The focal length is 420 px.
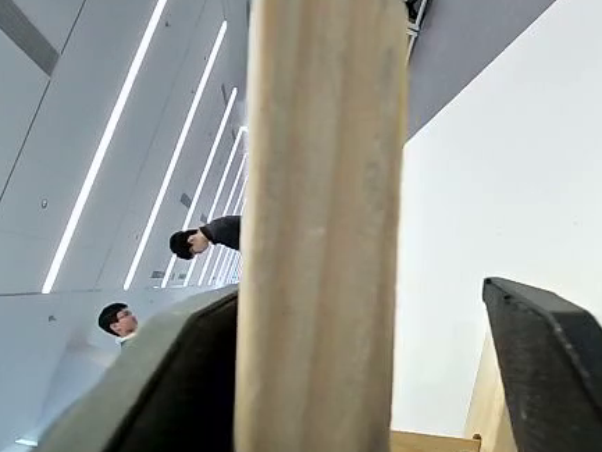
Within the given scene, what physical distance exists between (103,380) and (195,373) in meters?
0.01

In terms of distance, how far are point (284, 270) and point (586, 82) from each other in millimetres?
305

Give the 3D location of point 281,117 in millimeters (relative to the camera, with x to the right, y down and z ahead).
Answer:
(-3, -18, 74)

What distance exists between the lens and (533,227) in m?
0.28

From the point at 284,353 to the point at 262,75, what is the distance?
46 millimetres

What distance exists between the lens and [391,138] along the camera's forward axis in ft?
0.25

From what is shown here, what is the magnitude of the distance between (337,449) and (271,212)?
0.130 ft

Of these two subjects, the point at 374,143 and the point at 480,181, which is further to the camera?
the point at 480,181

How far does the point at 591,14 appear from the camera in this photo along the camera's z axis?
0.30 m

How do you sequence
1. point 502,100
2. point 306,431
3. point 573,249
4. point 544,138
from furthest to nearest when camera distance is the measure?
point 502,100 → point 544,138 → point 573,249 → point 306,431

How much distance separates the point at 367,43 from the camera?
76 millimetres

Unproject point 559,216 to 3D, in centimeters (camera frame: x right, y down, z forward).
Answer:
(16.8, -0.7, 25.7)

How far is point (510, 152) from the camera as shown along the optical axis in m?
0.35

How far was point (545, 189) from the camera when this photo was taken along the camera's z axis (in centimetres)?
28.2

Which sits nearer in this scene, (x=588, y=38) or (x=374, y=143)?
(x=374, y=143)

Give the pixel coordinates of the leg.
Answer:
(323, 264)

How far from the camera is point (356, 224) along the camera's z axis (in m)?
0.07

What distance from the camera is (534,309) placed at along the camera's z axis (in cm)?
7.0
